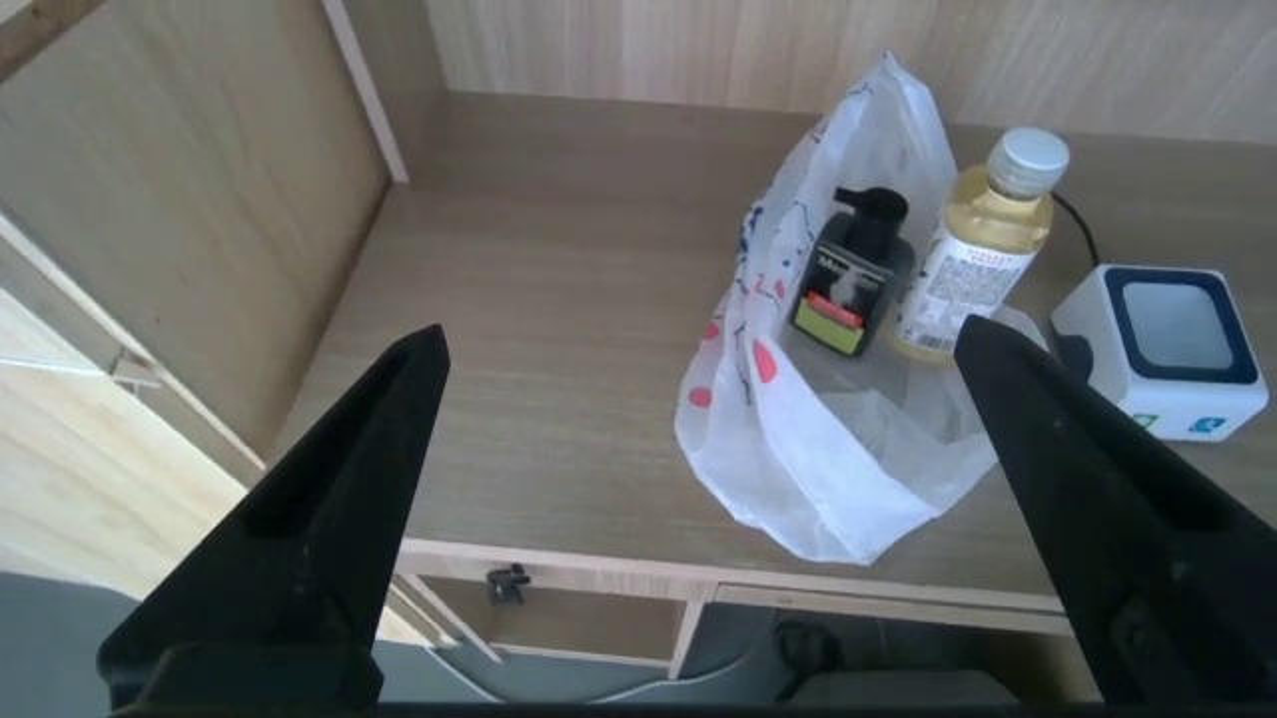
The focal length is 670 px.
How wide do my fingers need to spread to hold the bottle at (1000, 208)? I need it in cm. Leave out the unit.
5.8
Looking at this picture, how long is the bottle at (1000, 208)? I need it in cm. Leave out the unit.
17.3
